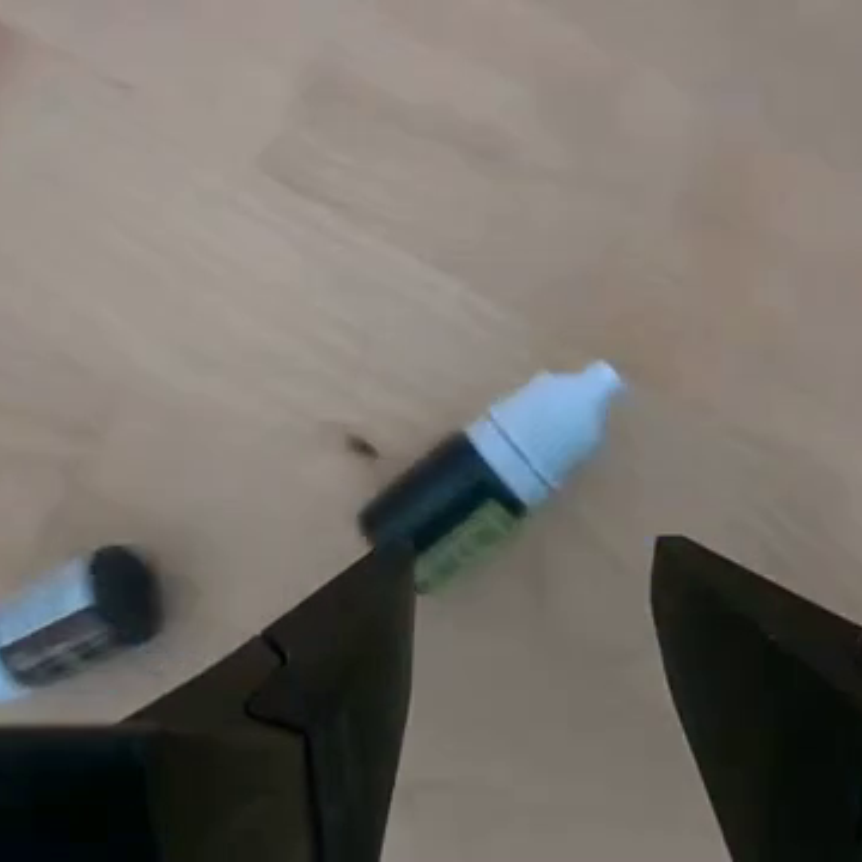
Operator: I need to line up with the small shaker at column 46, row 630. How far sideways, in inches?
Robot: 3.3 in to the left
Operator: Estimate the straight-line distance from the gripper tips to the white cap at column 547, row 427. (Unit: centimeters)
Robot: 2.8 cm
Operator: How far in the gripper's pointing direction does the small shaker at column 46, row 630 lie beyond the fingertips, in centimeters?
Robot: 1.9 cm
